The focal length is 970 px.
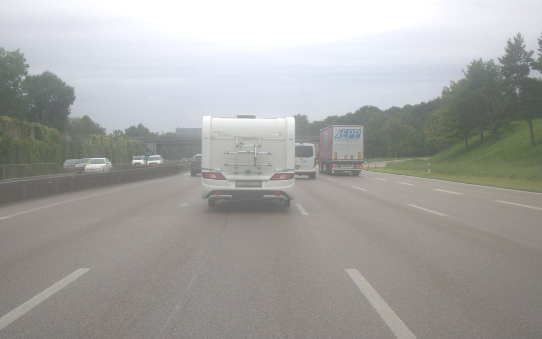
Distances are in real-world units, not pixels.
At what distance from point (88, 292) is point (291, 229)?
9293 mm

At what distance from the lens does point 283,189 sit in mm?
23977

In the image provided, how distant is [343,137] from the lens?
74.2 metres

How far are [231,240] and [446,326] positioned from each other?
28.6 feet

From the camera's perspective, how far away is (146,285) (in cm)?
1124

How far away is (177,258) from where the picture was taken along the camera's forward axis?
557 inches

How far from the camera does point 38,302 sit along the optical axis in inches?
385

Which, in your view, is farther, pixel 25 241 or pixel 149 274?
pixel 25 241

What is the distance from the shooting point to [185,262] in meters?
13.5

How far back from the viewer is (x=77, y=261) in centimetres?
1352

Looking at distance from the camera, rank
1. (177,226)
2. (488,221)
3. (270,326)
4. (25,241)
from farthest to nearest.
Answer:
(488,221) → (177,226) → (25,241) → (270,326)

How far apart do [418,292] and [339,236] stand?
25.2 feet

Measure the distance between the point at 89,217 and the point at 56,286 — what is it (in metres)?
11.7

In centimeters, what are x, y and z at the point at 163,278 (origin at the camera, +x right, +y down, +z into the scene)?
(-128, 136, 1173)

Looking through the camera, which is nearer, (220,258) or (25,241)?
(220,258)

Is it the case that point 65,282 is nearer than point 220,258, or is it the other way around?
point 65,282

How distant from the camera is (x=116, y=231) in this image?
18.7 metres

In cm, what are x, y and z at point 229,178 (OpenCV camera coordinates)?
(-98, 31, 2397)

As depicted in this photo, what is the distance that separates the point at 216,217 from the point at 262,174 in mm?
1691

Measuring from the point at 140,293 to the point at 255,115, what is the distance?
558 inches

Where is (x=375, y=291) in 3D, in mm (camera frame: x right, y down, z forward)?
(1189, 1392, 10857)

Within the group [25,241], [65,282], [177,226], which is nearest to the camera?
[65,282]

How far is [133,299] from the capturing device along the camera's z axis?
32.7 ft
